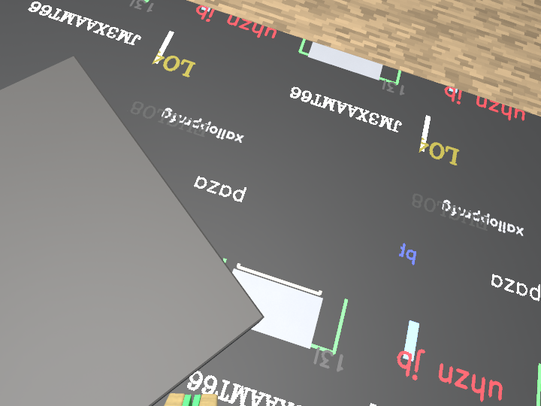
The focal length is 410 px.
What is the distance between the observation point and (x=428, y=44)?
1.118 meters

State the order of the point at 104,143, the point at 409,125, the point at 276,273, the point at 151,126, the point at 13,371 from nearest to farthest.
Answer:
the point at 13,371 < the point at 104,143 < the point at 276,273 < the point at 151,126 < the point at 409,125

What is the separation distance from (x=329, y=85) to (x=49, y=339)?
9.06 inches

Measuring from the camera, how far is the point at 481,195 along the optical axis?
27.3 centimetres

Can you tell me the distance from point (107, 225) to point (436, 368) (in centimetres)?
19.5

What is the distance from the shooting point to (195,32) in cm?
29.5

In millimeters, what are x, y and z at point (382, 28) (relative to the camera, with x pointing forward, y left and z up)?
(1121, -308, 482)

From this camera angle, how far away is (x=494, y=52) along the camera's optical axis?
1135 millimetres

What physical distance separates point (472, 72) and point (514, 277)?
1.015 m

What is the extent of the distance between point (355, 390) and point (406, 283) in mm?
69

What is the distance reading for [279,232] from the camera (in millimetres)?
249

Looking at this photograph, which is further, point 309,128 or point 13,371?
point 309,128

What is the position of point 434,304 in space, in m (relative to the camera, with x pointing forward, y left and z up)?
(0.244, -0.098, -0.061)

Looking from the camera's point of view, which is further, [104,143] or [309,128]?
[309,128]

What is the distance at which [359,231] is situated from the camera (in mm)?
255

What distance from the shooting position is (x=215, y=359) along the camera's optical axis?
8.64 inches

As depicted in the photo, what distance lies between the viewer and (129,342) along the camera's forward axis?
0.181 metres

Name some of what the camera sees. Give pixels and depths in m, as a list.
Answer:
- box (99,258): 0.192 m
